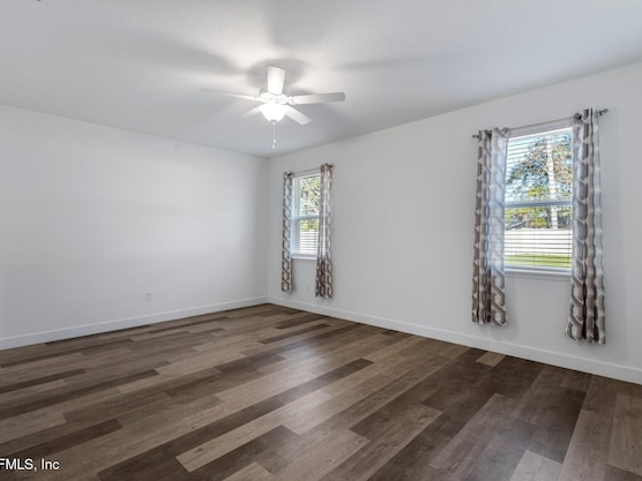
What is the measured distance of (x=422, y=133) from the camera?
4.20 meters

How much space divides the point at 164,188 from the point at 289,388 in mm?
3439

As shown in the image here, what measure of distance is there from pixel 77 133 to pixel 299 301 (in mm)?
3882

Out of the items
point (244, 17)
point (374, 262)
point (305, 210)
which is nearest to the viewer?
point (244, 17)

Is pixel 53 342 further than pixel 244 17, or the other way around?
pixel 53 342

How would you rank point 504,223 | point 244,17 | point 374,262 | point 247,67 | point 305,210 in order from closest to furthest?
point 244,17
point 247,67
point 504,223
point 374,262
point 305,210

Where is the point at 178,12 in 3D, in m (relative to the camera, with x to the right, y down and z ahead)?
(-0.90, -1.44, 2.09)

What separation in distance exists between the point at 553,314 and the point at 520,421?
1443 millimetres

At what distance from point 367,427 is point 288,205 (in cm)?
411

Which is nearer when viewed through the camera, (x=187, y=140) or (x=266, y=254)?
(x=187, y=140)

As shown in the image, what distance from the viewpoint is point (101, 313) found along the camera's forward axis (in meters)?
4.14

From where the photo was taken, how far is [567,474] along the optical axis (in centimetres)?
182

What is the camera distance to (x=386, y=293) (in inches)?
180

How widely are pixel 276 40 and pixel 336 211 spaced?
9.67 ft

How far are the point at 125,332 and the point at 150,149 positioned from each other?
248 cm

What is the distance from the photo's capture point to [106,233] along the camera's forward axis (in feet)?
13.8

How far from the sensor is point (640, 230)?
295 cm

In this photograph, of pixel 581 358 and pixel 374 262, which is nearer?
pixel 581 358

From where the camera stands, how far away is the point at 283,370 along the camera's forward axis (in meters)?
3.05

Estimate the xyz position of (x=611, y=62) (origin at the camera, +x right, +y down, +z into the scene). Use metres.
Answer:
(2.37, -1.46, 2.92)

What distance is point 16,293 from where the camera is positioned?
350cm

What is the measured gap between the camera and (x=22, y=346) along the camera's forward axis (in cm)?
351

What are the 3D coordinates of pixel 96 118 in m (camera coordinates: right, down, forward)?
(-2.69, -1.46, 3.90)
